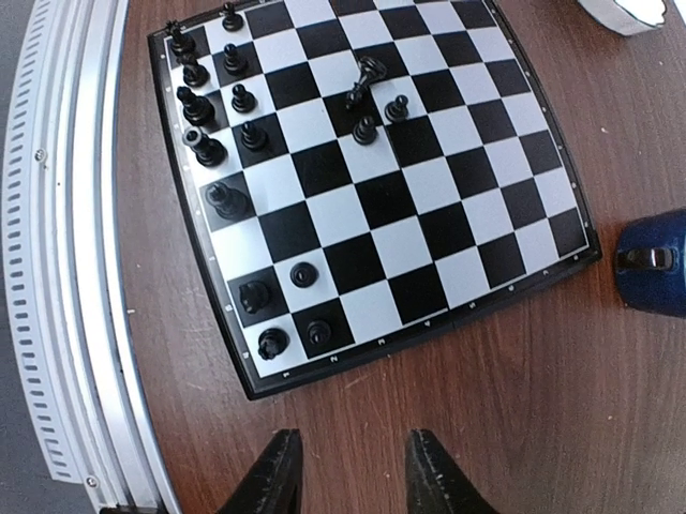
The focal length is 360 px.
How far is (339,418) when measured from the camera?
0.773ft

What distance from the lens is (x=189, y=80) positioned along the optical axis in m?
0.212

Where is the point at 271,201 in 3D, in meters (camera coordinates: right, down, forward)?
(-0.047, -0.032, 0.220)

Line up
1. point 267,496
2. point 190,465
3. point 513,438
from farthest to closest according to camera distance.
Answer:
point 513,438 > point 190,465 > point 267,496

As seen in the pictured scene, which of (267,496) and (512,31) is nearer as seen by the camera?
(267,496)

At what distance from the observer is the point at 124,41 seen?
0.231 meters

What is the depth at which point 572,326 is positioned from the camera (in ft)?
0.829

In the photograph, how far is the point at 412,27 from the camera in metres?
0.234

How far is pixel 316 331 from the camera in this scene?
21.7 cm

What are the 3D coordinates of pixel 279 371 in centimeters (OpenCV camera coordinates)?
(-4.3, 7.3, 21.8)

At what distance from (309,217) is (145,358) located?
0.510 ft

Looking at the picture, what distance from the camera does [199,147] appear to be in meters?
0.187

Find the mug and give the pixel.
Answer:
[653, 262]

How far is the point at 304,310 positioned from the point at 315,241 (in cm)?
4.2

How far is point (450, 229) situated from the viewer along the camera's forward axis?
23.0 cm

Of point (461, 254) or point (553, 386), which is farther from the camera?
point (553, 386)

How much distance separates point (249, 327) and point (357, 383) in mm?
83

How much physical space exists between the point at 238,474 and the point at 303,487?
1.95 inches
